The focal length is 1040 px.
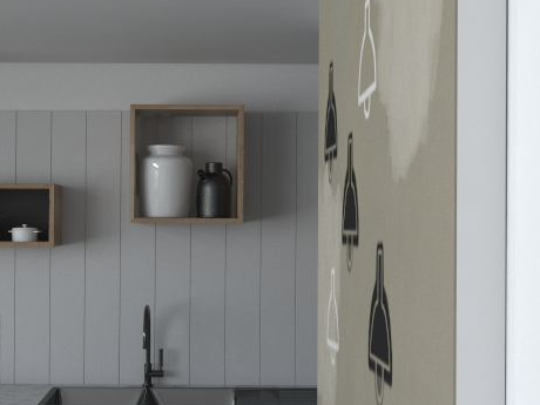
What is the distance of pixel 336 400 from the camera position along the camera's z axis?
2126 millimetres

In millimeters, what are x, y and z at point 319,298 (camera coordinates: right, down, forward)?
(115, 224, 2419)

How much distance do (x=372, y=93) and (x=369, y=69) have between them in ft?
0.19

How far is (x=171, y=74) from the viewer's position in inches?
178

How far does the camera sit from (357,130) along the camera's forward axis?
1.87 metres

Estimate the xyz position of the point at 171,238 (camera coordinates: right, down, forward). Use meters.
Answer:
(-0.43, 0.16, 4.50)

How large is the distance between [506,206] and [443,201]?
0.08 m

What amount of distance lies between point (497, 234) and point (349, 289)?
0.80 meters

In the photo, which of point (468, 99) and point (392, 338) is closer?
point (468, 99)

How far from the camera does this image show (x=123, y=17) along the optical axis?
137 inches

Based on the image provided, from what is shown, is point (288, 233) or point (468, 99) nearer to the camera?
point (468, 99)

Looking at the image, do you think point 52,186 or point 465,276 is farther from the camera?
point 52,186

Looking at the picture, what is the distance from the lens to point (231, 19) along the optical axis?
353cm

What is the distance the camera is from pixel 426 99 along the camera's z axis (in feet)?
4.31

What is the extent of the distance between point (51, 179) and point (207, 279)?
81 centimetres

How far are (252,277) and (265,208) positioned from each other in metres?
0.31

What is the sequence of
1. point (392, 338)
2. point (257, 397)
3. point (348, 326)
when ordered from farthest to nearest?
point (257, 397), point (348, 326), point (392, 338)

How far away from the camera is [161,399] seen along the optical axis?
4.36m

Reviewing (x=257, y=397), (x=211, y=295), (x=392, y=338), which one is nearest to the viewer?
(x=392, y=338)

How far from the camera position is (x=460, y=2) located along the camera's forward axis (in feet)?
3.85

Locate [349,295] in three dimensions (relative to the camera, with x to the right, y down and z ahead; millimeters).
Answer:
(148, 174, 1958)

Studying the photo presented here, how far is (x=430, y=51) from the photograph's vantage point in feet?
4.25

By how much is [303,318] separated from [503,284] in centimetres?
339
